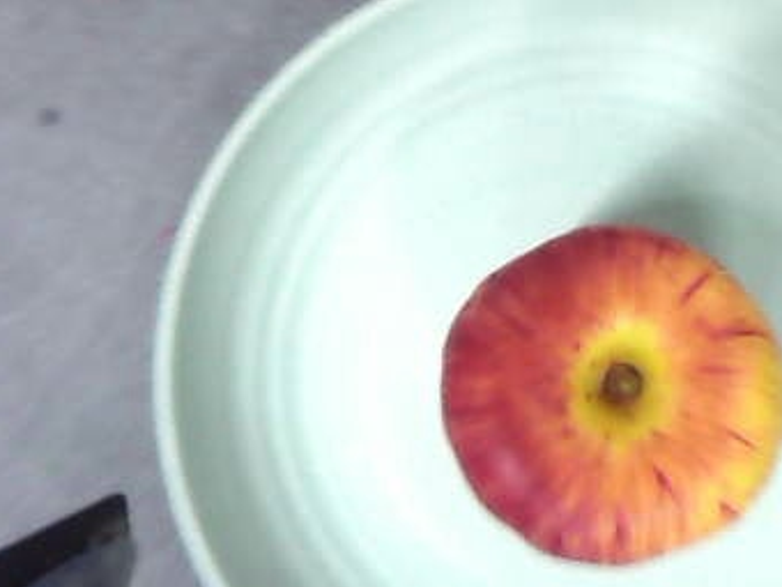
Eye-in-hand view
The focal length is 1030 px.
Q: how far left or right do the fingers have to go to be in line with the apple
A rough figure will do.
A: right: 2 cm
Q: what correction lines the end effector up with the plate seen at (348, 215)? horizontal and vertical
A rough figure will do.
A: left: 4 cm, then up: 1 cm
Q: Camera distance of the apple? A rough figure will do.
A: about 19 cm
